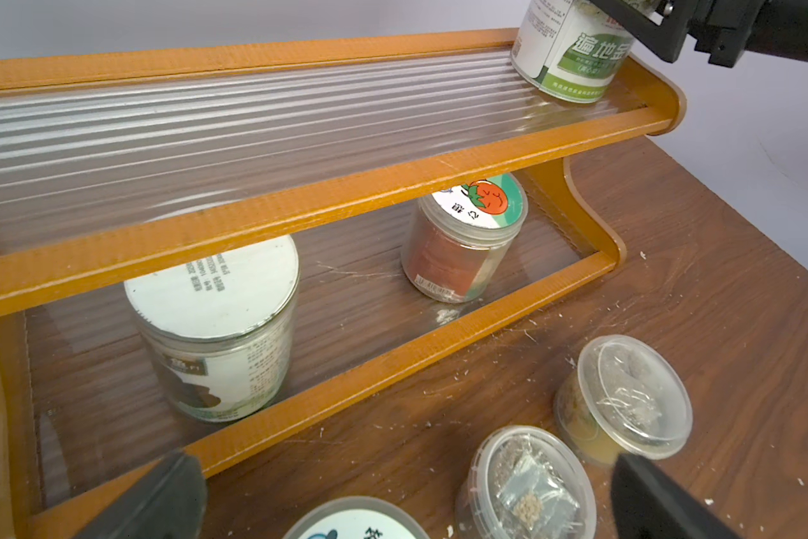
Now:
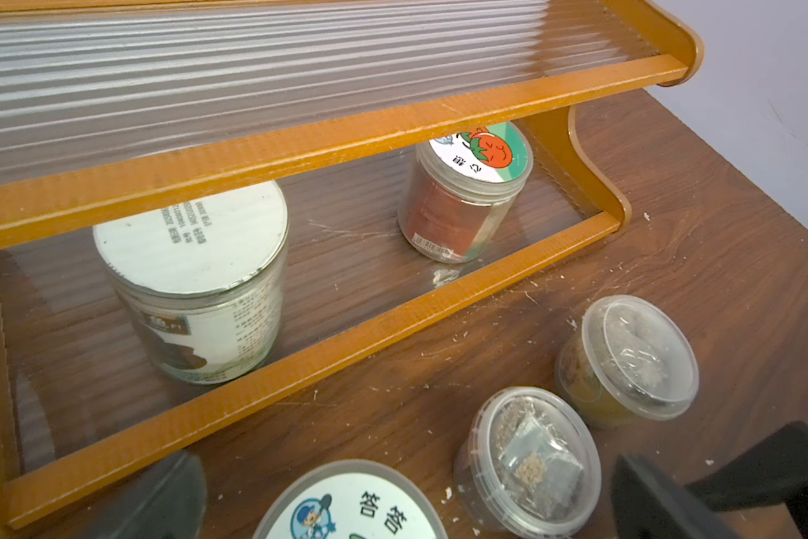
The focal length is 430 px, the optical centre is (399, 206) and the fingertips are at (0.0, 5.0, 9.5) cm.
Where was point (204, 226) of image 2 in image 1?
[223, 275]
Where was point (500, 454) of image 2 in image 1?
[498, 492]
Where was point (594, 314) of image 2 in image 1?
[590, 354]
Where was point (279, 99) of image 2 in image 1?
[292, 159]
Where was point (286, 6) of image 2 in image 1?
[299, 71]
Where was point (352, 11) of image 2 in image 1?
[359, 73]
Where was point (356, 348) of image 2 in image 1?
[361, 386]
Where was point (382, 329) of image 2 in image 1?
[386, 368]
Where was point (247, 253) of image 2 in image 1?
[261, 299]
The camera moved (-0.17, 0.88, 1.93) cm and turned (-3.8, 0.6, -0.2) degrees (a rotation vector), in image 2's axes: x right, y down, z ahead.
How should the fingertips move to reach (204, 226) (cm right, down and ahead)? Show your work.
Same point in image 1: (223, 275)
Lens distortion: small, but non-square pixels can throw off triangulation
Depth ≈ 19.7 cm
Right of the camera = (x - centre x) · depth / focal length = (204 - 399) · 19.7 / 430 = -8.9 cm
Down from the camera = (y - centre y) · depth / focal length = (226 - 206) · 19.7 / 430 = 0.9 cm
Offset = (right, down, depth) - fingertips = (-8.9, 0.9, 19.7) - (0.0, 5.0, 9.5) = (-8.9, -4.1, 10.2) cm
Is that point where the fingertips would close? no
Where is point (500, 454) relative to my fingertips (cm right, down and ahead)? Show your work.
Same point in image 1: (498, 492)
Lens distortion: small, but non-square pixels can throw off triangulation
Depth ≈ 22.6 cm
Right of the camera ≈ 5.3 cm
Down from the camera ≈ 12.1 cm
Offset = (right, down, depth) - fingertips = (5.3, 12.1, 22.6) - (0.0, 5.0, 9.5) = (5.3, 7.1, 13.1) cm
Is that point where the fingertips would close? no
